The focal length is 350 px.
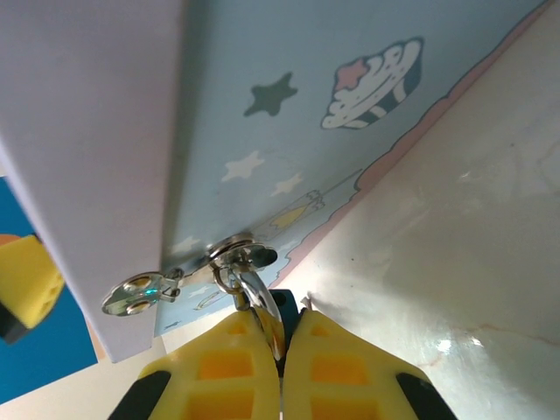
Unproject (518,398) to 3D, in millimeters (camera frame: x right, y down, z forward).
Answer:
(52, 41, 73)

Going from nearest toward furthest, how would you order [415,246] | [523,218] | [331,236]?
1. [523,218]
2. [415,246]
3. [331,236]

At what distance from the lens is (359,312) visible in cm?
11.4

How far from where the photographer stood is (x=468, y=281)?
7.6 cm

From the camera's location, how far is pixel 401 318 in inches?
3.83

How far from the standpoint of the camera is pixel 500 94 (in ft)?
0.201

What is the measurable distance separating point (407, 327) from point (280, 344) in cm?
4.2

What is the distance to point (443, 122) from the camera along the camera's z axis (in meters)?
0.072

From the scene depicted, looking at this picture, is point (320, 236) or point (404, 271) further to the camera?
point (320, 236)

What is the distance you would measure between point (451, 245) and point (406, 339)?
0.035 metres

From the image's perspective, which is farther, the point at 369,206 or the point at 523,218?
the point at 369,206

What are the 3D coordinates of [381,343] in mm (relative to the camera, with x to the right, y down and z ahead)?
(33, 42, 108)

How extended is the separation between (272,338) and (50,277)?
7.53 inches

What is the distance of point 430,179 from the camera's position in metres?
0.078

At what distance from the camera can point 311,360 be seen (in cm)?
6.9

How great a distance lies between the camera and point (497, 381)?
7.6cm

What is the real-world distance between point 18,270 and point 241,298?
188 mm

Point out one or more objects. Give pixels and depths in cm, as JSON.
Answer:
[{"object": "silver shackle", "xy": [252, 289], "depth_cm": 8.3}, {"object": "padlock", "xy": [286, 308], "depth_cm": 8.9}, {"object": "metal hasp", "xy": [234, 255], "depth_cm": 9.0}]
